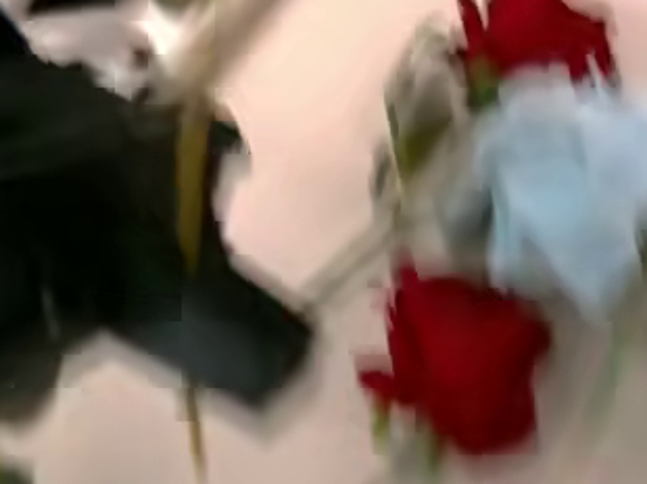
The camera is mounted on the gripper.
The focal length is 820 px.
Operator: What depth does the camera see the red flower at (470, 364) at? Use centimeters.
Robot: Roughly 34.1 cm from the viewpoint.
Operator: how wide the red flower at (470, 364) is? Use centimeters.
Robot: roughly 6.9 cm
